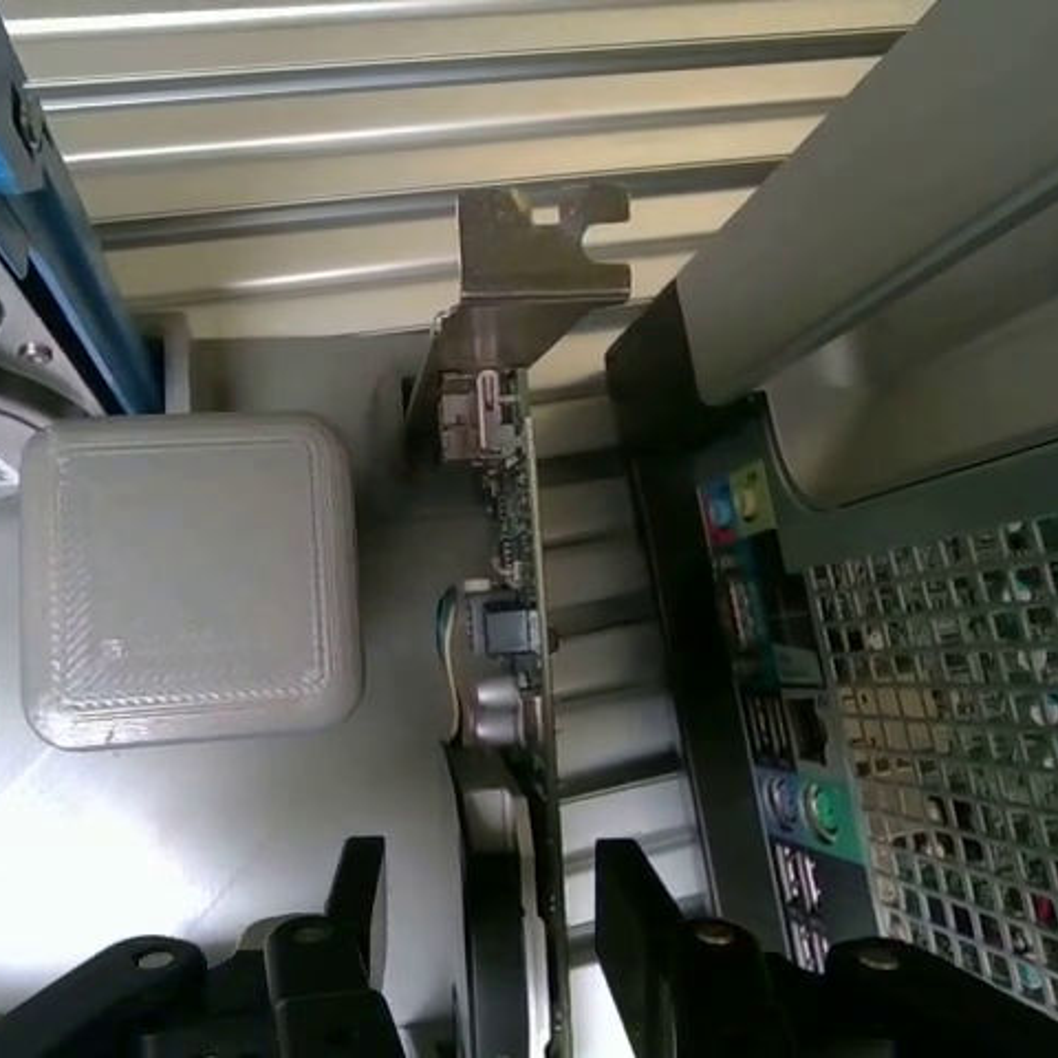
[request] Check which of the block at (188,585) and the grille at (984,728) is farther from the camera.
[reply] grille
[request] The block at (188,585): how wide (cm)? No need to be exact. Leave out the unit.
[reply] 3
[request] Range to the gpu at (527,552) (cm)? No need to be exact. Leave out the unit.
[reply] 13
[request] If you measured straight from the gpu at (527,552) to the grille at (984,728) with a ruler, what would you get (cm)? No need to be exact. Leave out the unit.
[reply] 8
